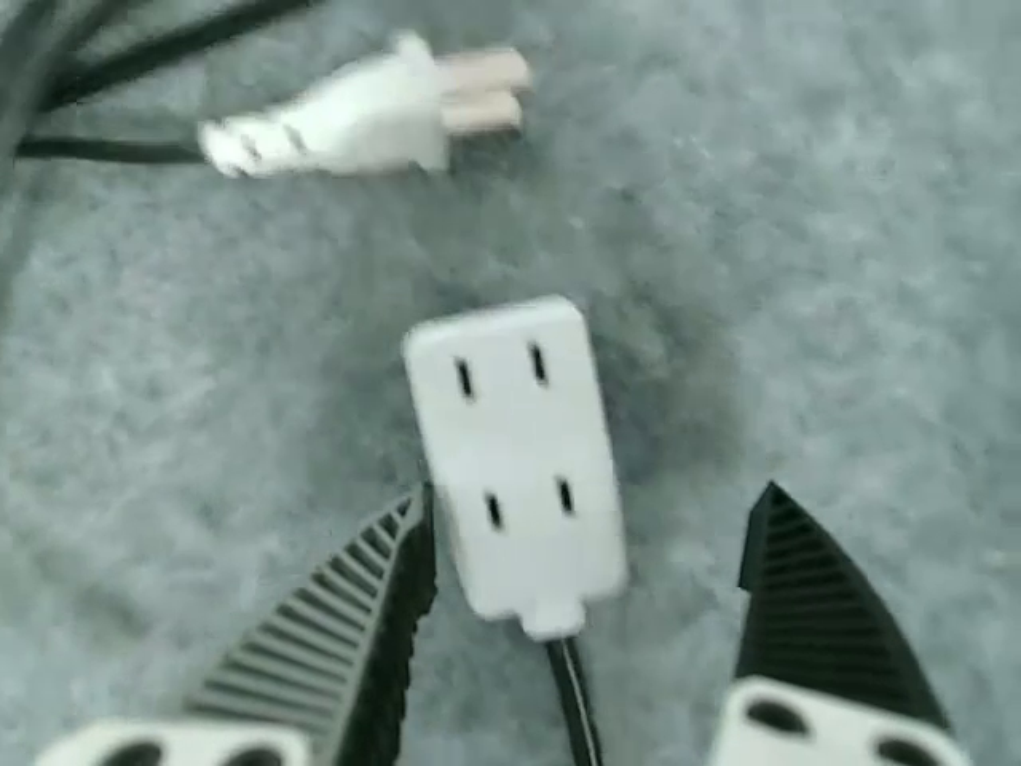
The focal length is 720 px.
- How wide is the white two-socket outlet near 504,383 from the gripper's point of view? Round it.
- 3 cm
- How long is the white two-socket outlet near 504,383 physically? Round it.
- 6 cm
